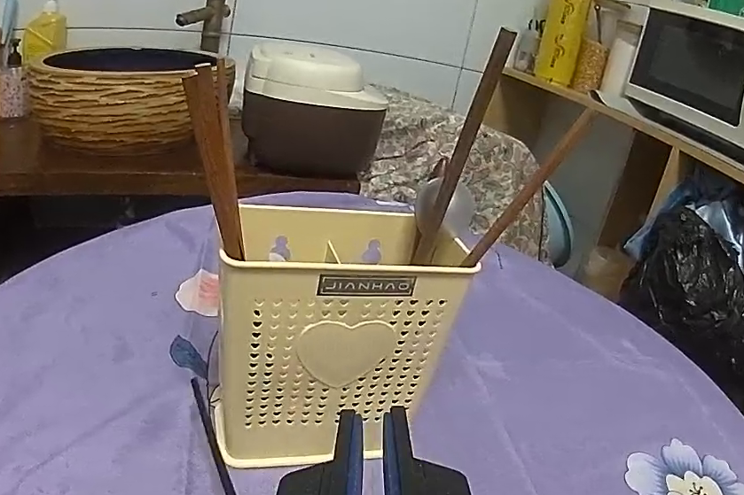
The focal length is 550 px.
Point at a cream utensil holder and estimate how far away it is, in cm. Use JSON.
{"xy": [329, 320], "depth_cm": 28.8}
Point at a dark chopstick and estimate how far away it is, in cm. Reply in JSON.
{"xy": [226, 481], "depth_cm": 32.0}
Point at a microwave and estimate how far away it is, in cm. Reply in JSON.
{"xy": [728, 81], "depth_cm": 80.1}
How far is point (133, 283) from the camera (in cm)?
48.1
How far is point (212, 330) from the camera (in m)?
0.45
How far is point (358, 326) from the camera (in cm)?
29.6
